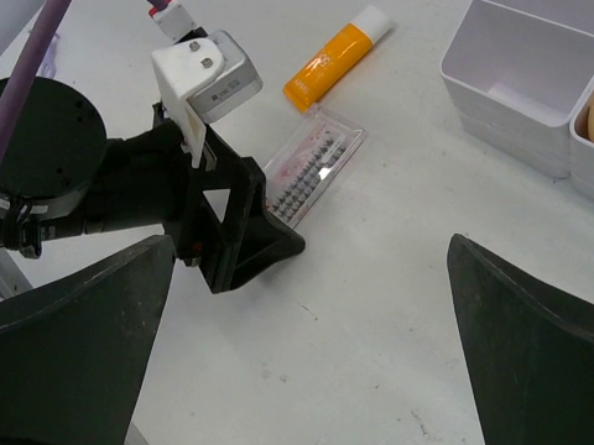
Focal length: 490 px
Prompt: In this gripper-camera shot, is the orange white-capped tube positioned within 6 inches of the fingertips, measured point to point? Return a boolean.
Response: False

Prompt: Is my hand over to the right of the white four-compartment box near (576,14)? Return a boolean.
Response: False

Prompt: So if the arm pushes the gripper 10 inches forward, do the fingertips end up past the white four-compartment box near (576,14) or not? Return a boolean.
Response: True

